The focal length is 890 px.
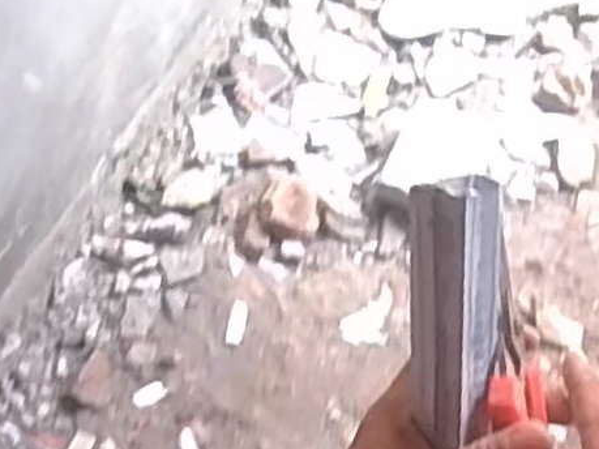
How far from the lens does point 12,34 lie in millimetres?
1153

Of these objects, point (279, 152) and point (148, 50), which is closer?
point (148, 50)

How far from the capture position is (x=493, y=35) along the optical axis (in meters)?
1.789

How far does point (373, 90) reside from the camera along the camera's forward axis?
1.750 m

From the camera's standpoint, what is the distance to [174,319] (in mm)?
1537

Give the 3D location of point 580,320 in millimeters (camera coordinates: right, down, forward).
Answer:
(478, 163, 1483)

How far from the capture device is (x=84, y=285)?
1.546 metres

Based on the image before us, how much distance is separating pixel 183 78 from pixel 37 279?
465 millimetres

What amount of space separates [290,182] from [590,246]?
55.2 cm

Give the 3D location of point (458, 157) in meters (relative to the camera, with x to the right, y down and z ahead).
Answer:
(0.296, -0.124, 1.643)

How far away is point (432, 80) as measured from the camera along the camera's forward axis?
68.81 inches

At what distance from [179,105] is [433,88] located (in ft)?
1.609

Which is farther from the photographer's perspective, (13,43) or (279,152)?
(279,152)

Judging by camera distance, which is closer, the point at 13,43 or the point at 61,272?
the point at 13,43

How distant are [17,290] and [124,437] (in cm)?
29.4

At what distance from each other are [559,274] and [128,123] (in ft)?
2.566

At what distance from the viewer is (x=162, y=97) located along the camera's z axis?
1611 mm

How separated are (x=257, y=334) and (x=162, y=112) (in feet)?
1.460

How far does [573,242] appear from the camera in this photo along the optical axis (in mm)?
1567

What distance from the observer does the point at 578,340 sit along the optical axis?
1.466 m

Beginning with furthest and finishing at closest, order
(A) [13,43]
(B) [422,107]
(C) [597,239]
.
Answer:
(B) [422,107] > (C) [597,239] > (A) [13,43]

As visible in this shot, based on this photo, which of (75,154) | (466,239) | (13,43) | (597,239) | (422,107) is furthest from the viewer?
(422,107)

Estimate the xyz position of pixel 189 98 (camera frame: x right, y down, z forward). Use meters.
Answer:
(-0.206, -0.237, 1.714)
